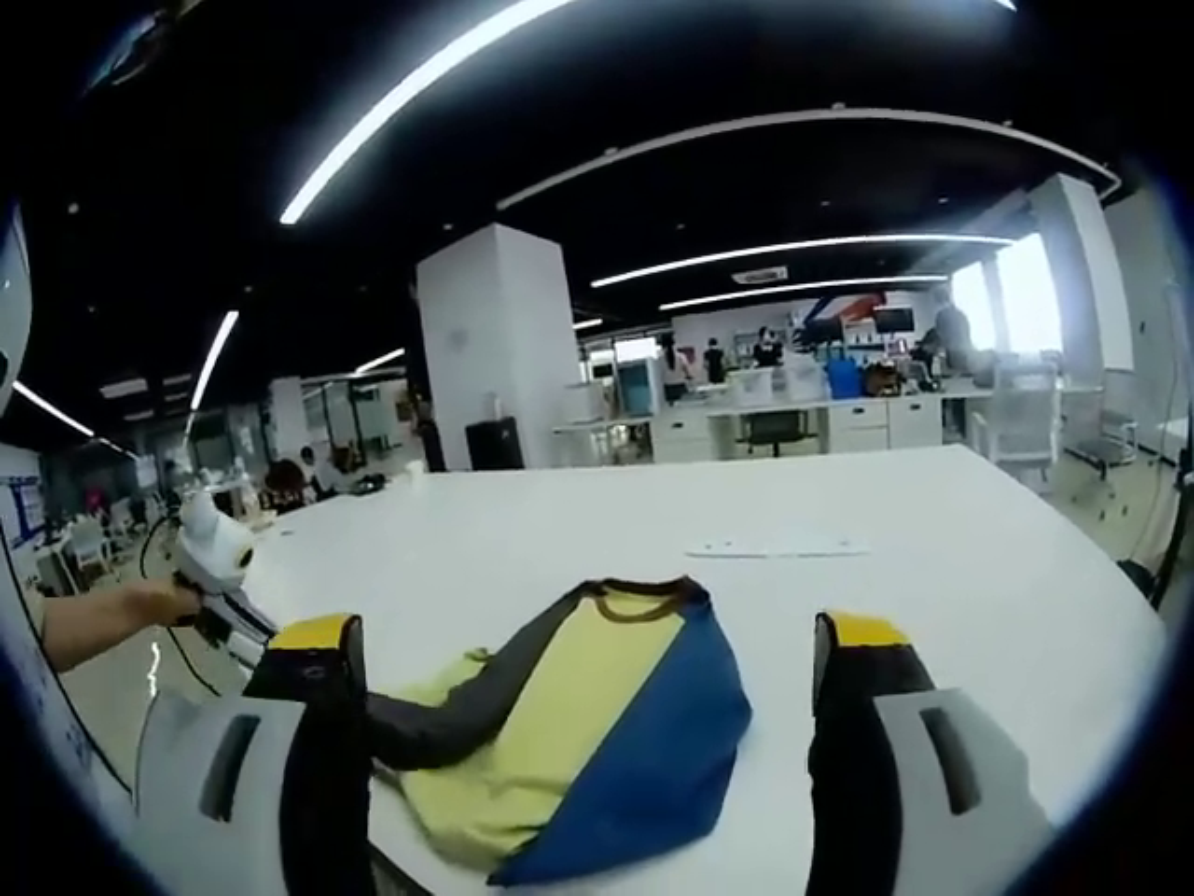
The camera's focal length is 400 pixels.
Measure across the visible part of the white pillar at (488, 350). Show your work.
True size ~ 139.3 cm
Endpoints: (428, 359), (574, 338)
Apparent size = sqrt((574 - 428)**2 + (359 - 338)**2) = 148 px
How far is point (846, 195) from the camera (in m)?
2.891
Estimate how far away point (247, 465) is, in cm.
506.4
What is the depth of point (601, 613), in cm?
47.2
